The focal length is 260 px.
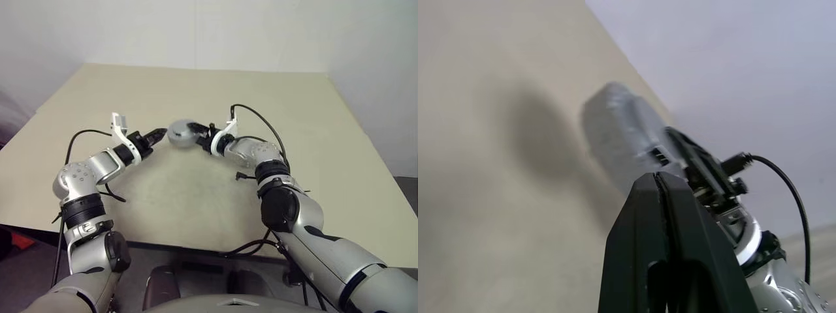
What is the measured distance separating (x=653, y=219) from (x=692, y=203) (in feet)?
0.04

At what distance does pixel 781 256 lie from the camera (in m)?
0.23

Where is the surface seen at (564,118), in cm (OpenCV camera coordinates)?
(-7.2, -4.6, 29.8)

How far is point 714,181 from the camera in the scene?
0.635 feet

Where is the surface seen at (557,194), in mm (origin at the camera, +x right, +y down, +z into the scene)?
(-63, 33, 231)

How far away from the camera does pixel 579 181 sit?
0.880 ft

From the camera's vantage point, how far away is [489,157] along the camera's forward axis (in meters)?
0.18

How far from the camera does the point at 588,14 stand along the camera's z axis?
556 millimetres

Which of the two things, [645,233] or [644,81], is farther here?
[644,81]

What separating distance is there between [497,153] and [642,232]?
6.59 inches

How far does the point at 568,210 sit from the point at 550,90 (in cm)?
14.6

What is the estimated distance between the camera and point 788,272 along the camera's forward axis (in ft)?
0.72

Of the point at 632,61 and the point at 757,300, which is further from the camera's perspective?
the point at 632,61

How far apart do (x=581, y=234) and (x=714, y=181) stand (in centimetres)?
12.8

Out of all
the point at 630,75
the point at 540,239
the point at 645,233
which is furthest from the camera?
the point at 630,75

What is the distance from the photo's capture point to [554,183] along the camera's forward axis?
0.765 feet

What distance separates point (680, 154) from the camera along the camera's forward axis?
0.614ft

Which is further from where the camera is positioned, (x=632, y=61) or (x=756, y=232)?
(x=632, y=61)

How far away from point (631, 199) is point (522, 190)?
5.91 inches

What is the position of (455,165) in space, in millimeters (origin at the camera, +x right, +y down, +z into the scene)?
(-109, 5, 160)

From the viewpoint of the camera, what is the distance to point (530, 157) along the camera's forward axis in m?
0.22

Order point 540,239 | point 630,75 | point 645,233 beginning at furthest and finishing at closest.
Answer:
1. point 630,75
2. point 540,239
3. point 645,233
